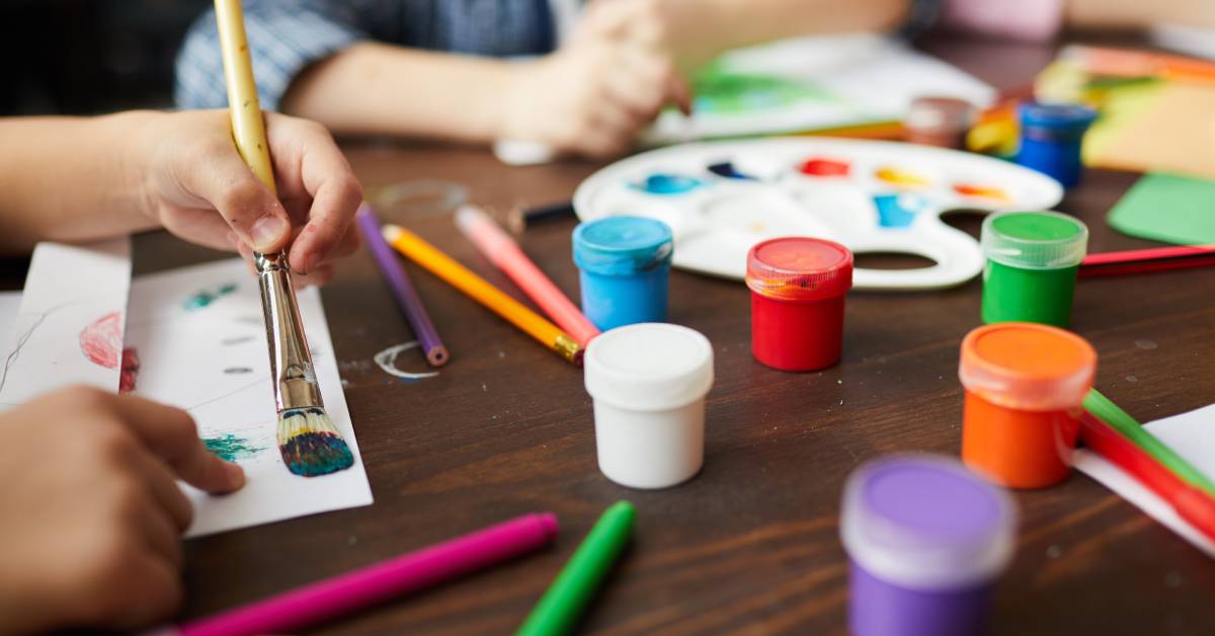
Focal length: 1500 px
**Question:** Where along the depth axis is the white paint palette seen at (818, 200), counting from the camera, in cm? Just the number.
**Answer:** 56.1

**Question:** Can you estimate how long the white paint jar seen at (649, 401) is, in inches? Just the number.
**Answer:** 1.7

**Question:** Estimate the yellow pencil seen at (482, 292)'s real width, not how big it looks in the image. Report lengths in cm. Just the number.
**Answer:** 0.7

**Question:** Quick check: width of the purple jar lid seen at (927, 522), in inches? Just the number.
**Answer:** 1.5

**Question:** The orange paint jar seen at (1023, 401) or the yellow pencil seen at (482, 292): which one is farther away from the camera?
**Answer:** yellow pencil

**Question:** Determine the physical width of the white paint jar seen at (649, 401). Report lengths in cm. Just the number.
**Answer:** 2.9

